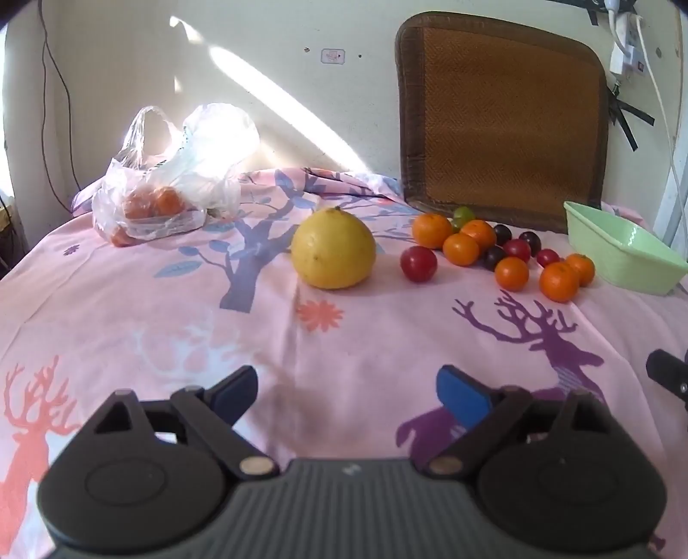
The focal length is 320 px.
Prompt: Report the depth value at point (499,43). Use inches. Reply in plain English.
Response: Along the camera's viewing axis, point (499,43) is 12.9 inches out.

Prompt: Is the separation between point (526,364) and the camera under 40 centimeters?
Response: yes

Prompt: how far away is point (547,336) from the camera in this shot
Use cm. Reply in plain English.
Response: The camera sees point (547,336) at a depth of 20.7 centimeters.

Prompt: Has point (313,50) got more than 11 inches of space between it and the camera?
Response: yes

